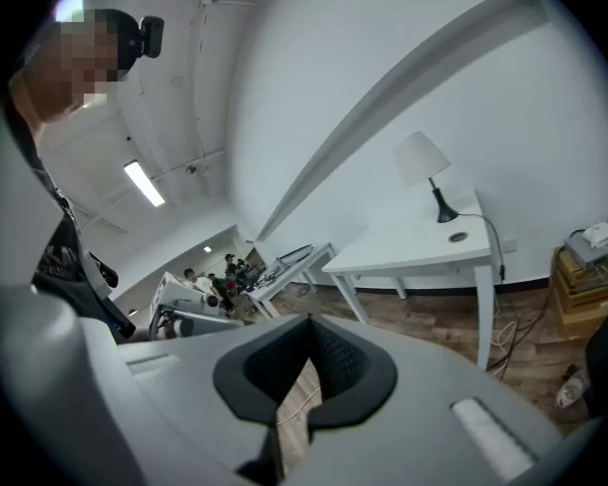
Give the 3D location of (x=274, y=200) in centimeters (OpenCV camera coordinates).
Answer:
(-38.2, -54.7, 188.8)

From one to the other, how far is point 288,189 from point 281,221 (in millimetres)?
917

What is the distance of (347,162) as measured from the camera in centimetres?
103.0

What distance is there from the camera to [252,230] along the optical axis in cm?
349.0

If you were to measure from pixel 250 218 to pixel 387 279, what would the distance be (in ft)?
9.223

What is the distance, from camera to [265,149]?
148.1 centimetres

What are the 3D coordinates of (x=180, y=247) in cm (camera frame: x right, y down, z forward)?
(-295.8, 11.6, 306.2)

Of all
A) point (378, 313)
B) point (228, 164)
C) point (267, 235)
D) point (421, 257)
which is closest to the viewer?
point (421, 257)

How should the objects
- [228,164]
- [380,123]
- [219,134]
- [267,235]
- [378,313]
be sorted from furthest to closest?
[267,235] → [228,164] → [219,134] → [378,313] → [380,123]

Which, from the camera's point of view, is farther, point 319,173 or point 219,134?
point 219,134

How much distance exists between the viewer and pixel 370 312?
131.3 cm

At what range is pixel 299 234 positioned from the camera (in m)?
2.164

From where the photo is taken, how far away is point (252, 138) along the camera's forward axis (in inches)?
61.28

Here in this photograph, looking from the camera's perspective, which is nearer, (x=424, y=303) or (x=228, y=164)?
(x=424, y=303)

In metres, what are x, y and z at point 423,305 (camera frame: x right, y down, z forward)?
(0.948, 0.506, 0.956)

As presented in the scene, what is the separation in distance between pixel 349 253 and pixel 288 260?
911mm

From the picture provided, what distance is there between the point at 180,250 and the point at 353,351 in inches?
165.88

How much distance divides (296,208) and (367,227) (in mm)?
981

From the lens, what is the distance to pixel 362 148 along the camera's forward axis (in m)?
0.881

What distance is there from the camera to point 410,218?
76.1 centimetres

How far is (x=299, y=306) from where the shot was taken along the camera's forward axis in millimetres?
2378

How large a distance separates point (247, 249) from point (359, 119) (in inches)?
172.17

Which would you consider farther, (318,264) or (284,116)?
(318,264)
